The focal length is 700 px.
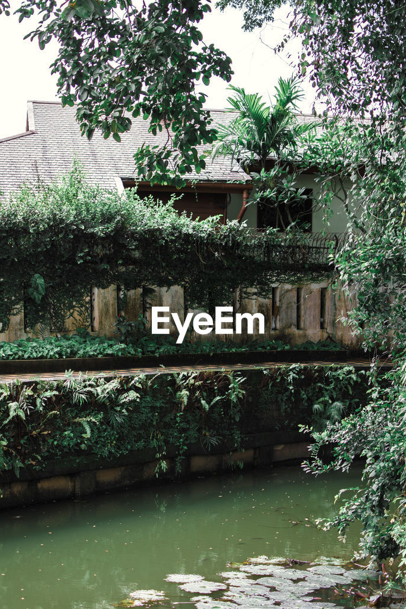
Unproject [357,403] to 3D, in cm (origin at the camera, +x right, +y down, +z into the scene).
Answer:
(257, 164, 1160)

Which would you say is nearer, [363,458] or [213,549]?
[213,549]

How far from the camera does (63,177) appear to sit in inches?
477

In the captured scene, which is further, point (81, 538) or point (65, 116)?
point (65, 116)

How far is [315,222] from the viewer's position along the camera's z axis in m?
18.2

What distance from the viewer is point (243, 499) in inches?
356

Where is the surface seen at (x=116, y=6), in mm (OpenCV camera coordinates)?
(-830, -2851, 6762)

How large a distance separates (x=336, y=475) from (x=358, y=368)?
7.14 feet

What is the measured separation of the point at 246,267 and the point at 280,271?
0.81 metres

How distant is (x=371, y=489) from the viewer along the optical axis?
577 cm

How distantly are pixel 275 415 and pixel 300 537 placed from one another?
3.60m

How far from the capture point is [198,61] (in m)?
7.01

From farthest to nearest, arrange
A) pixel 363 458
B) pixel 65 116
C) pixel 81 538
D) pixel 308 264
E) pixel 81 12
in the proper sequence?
pixel 65 116 > pixel 308 264 > pixel 363 458 > pixel 81 538 > pixel 81 12

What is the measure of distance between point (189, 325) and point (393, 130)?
769cm

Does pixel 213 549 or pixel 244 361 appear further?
pixel 244 361

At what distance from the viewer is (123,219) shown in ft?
39.6

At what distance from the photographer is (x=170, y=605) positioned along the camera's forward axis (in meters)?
5.61

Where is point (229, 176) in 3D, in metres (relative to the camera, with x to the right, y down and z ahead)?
(0.64, -3.07, 16.84)

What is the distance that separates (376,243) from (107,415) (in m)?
4.53

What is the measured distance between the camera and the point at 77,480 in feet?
28.8

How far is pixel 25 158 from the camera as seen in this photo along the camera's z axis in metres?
17.4

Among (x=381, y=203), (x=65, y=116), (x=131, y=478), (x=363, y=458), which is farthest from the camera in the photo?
(x=65, y=116)

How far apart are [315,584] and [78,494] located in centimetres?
376
